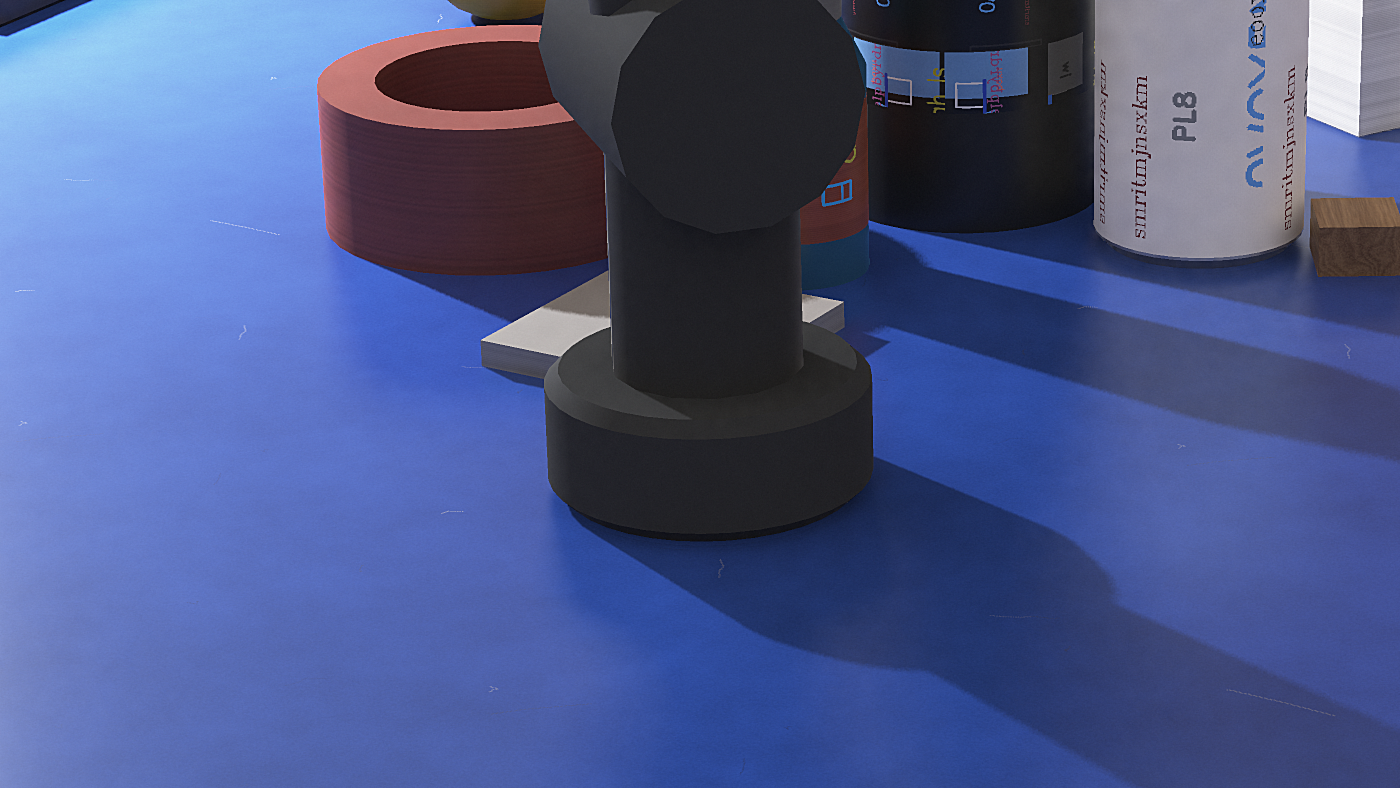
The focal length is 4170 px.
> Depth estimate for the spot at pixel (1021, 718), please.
101 centimeters
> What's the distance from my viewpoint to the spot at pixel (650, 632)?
106 centimeters
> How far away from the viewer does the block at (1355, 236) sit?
128 centimeters
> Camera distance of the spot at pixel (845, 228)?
128 centimeters
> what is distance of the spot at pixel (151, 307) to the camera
129 centimeters
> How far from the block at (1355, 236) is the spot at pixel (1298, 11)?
7 centimeters
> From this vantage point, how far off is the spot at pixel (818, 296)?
128 centimeters
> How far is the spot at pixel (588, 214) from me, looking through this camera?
131 centimeters
